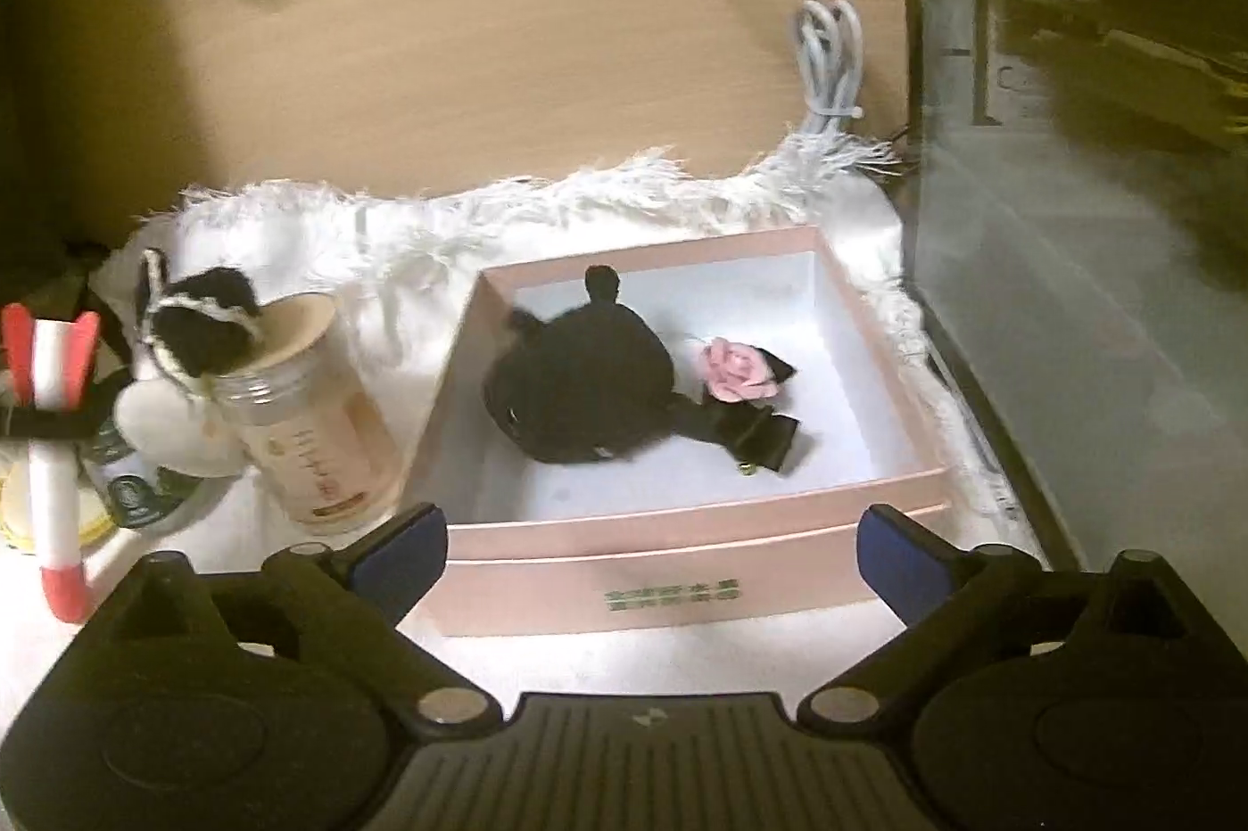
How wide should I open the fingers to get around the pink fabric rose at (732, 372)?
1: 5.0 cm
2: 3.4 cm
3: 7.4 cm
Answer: 2
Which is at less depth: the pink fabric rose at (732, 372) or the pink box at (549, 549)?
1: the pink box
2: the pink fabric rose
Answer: 1
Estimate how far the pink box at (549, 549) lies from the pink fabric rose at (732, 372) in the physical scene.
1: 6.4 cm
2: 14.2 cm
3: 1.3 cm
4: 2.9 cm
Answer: 2
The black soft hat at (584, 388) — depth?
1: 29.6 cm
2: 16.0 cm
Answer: 1
